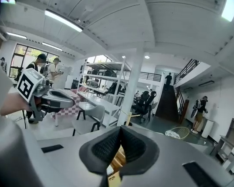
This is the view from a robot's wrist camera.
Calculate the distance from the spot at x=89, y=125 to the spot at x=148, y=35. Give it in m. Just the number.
2.67
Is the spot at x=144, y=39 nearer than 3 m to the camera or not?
Yes
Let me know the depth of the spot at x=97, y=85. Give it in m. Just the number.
2.46
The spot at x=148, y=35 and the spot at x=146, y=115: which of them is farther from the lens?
spot at x=146, y=115
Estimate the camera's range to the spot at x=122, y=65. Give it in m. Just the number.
1.56
